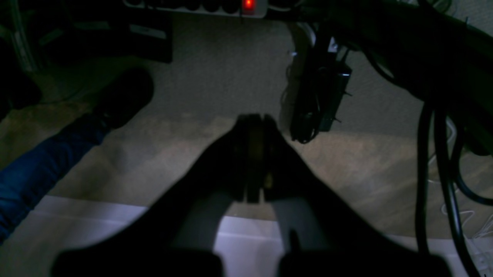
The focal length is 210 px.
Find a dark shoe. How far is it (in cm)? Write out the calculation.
Location: (123, 95)
Edge pixels: (102, 117), (150, 74)
Size in pixels = √((150 - 102)² + (117 - 74)²) = 64 px
Real size ≈ 20.3 cm
Depth = focal length · real size / size in pixels = 210 · 20.3 / 64 = 66.6 cm
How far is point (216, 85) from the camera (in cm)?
67.3
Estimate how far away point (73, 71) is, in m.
0.672
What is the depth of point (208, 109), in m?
0.729
